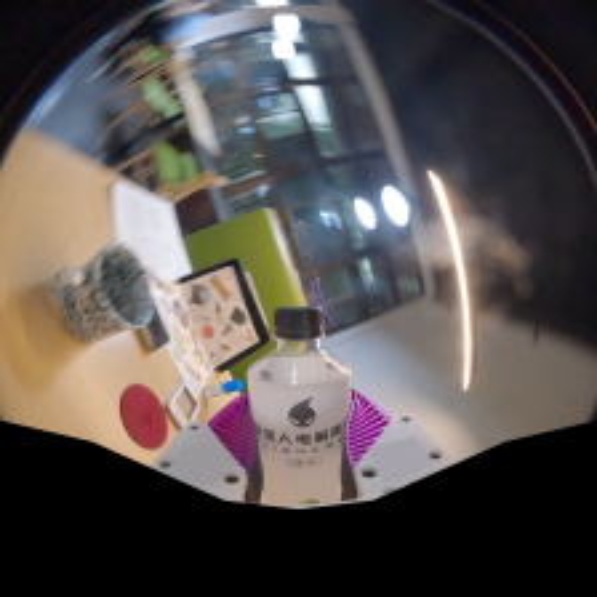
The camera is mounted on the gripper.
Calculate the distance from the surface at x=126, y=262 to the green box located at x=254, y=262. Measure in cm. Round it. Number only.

87

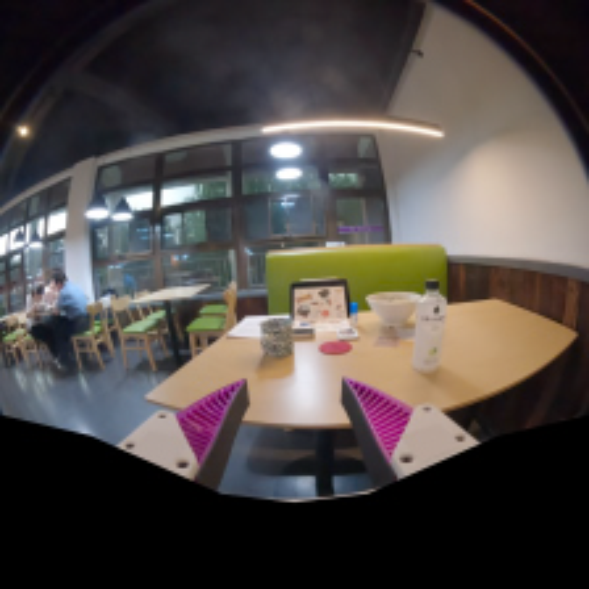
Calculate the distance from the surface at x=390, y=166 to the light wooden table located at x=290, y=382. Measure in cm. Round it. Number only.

323

